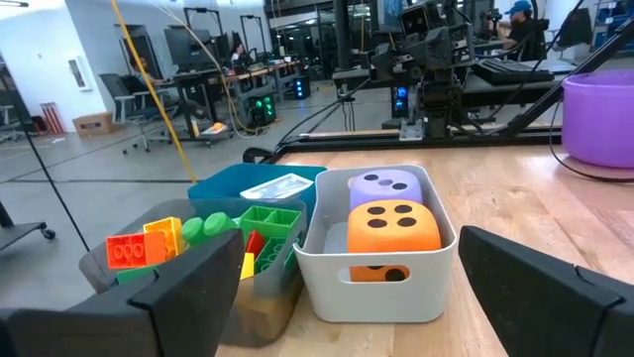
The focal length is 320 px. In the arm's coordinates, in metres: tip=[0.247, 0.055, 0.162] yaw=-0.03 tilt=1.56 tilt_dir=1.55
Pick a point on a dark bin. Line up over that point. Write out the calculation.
Dark bin: pixel (264, 299)
Going straight down, the gripper lands: below the image
Offset right in the image ≈ -0.072 m
Offset up in the image ≈ 0.117 m
Image right, in the arm's axes = (cos(yaw), sin(yaw)) = (cos(-0.03), sin(-0.03)) = (1.000, -0.030)
Image up, in the arm's axes = (-sin(yaw), cos(yaw)) = (0.030, 1.000)
Move = offset right × image right + offset up × image up = -0.072 × (1.000, -0.030) + 0.117 × (0.030, 1.000) = (-0.068, 0.119) m
Goal = tip + move = (0.247, 0.055) + (-0.068, 0.119) = (0.179, 0.174) m
Length of the move = √((-0.068)² + 0.119²) = 0.137 m
Lined up already (within 0.02 m)? 0.137 ≥ 0.02, so no
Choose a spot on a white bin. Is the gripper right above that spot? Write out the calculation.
White bin: pixel (376, 291)
Going straight down, the gripper lands: below the image
Offset right in the image ≈ 0.021 m
Offset up in the image ≈ 0.126 m
Image right, in the arm's axes = (cos(yaw), sin(yaw)) = (cos(-0.03), sin(-0.03)) = (1.000, -0.030)
Image up, in the arm's axes = (-sin(yaw), cos(yaw)) = (0.030, 1.000)
Move = offset right × image right + offset up × image up = 0.021 × (1.000, -0.030) + 0.126 × (0.030, 1.000) = (0.025, 0.125) m
Goal = tip + move = (0.247, 0.055) + (0.025, 0.125) = (0.272, 0.180) m
Length of the move = √(0.025² + 0.125²) = 0.127 m
Lined up (within 0.02 m)? 0.127 ≥ 0.02, so no
